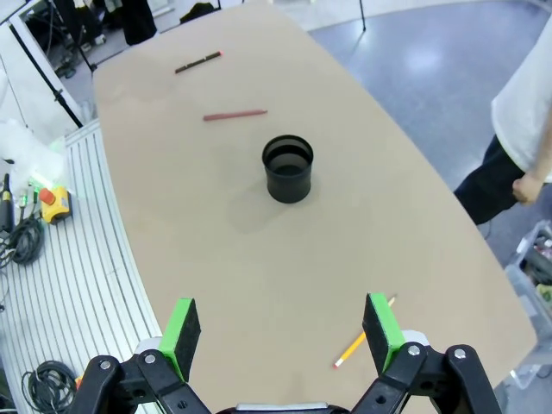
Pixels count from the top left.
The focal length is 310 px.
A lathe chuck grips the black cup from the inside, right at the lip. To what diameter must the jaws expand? Approximately 8 cm.
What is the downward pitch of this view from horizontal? Approximately 65°.
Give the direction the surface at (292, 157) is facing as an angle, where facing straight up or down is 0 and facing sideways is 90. Approximately 84°.
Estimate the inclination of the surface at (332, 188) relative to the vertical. Approximately 90°.
